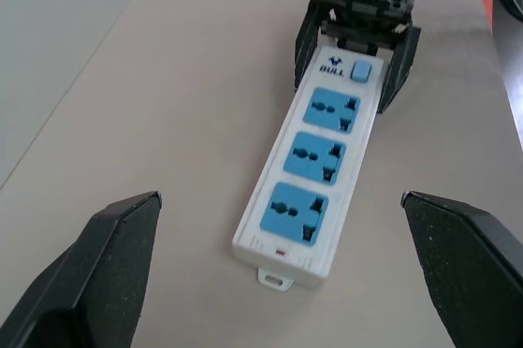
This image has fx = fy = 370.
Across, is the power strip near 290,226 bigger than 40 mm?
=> Yes
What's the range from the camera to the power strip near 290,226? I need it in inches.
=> 8.4 in
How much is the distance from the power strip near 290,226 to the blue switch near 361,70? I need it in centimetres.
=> 13.1 cm
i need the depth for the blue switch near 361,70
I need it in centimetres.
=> 26.5 cm
